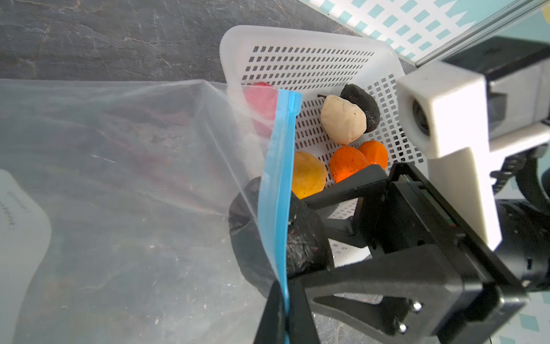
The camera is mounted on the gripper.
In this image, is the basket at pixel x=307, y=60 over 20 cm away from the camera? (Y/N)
Y.
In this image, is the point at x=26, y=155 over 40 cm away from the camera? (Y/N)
N.
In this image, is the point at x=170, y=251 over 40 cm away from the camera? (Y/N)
N.
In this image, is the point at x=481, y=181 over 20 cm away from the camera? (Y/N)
N.
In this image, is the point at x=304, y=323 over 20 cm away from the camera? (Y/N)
N.
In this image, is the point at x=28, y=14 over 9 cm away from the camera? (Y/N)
Y.
